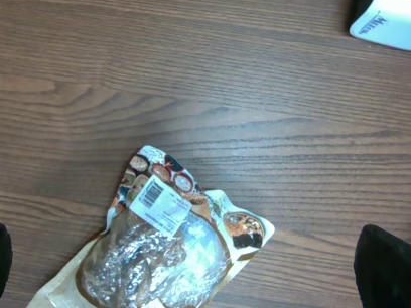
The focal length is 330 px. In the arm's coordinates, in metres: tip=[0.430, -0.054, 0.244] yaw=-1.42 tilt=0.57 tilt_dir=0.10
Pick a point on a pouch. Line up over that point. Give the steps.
Pouch: pixel (167, 242)
Going straight down, the gripper lands at: (170, 188)
Gap right in the image ~ -0.003 m
Gap up in the image ~ -0.050 m
Image right, in the arm's axes = (cos(yaw), sin(yaw)) = (cos(-1.42), sin(-1.42)) = (0.150, -0.989)
Image up, in the arm's axes = (-sin(yaw), cos(yaw)) = (0.989, 0.150)
Move = gap right * image right + gap up * image up = -0.003 * (0.150, -0.989) + (-0.050) * (0.989, 0.150) = (-0.050, -0.005) m
Goal = tip + move = (0.430, -0.054) + (-0.050, -0.005) = (0.380, -0.059) m
Distance to move = sqrt((-0.050)**2 + (-0.005)**2) = 0.050 m
Lined up before the move (within 0.02 m)? 0.050 >= 0.02, so no
